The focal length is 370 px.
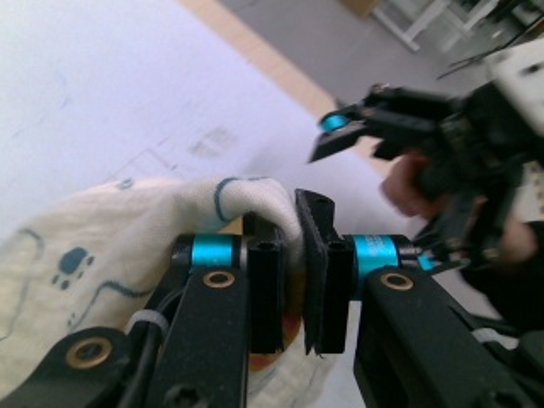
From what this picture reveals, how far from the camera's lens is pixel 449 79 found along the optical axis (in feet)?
10.55

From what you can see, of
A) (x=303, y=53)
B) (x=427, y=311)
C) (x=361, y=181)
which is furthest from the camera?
(x=303, y=53)

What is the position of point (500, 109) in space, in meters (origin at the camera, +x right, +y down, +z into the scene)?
(0.128, -0.053, 0.215)

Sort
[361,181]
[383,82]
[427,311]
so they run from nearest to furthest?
1. [427,311]
2. [361,181]
3. [383,82]

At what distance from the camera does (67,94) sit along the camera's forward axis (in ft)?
0.85

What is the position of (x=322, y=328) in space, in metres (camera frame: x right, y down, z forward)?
(0.011, 0.028, 0.083)

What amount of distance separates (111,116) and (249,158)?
120 mm

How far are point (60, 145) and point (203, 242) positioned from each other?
0.663 feet

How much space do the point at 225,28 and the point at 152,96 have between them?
186mm

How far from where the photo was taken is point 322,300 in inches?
3.20

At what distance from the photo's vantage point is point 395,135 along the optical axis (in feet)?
0.82

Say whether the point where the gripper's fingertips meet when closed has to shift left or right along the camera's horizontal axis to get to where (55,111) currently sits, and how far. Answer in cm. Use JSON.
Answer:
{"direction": "left", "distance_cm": 15.3}

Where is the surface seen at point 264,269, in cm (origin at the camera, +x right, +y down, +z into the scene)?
(-0.2, 1.4, 7.9)

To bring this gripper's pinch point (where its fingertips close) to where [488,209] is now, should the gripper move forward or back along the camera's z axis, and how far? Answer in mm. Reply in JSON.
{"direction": "forward", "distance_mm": 125}

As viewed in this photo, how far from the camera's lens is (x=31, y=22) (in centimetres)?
27.6

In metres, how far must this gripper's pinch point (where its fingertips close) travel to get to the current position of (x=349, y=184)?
0.29

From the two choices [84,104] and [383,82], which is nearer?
[84,104]

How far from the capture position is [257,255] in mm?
78

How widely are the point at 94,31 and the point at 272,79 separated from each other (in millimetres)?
199

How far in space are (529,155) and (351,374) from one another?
182 millimetres

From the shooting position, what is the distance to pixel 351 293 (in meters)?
0.08

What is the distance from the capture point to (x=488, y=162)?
0.753 ft

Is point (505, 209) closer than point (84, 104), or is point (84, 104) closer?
point (505, 209)

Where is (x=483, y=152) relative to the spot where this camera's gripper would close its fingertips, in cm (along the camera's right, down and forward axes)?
(12.6, -3.9, 11.7)

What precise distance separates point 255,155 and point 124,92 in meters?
0.12

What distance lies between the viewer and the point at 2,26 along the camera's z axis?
25.9cm

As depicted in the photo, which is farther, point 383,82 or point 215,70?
point 383,82
